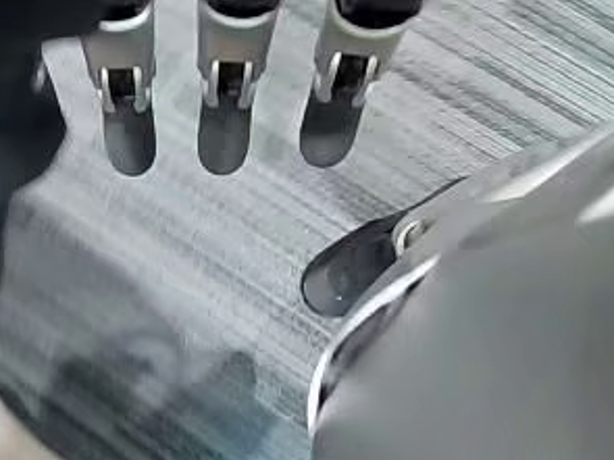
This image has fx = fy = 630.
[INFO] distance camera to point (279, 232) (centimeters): 60.3
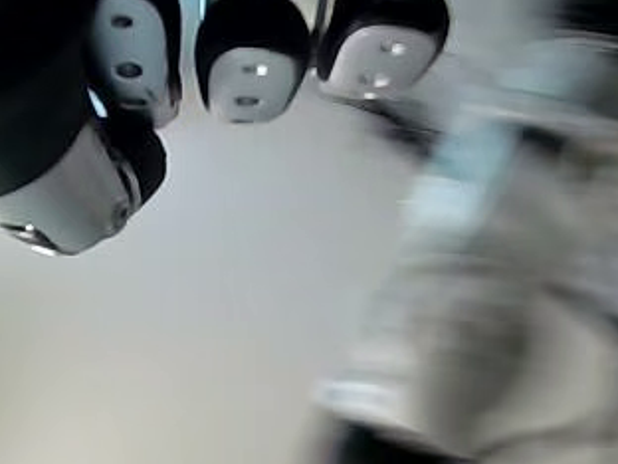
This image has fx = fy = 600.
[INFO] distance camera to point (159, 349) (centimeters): 138.1
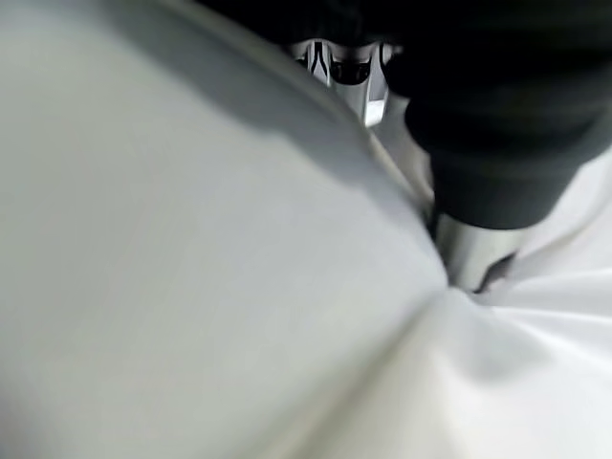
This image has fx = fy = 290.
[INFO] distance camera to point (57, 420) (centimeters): 7.2
